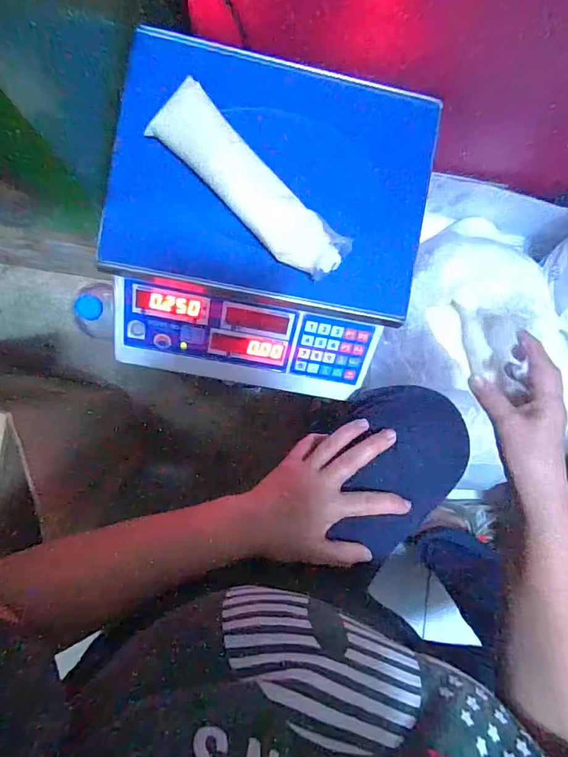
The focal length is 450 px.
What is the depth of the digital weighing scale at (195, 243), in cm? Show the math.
Edge pixels: (291, 62), (236, 383)
True span ≈ 32.7 cm
Span in the image = √((291 - 236)² + (383 - 62)²) = 326 px
Depth = focal length × true span / span in the image = 450 × 32.7 / 326 = 45.1 cm
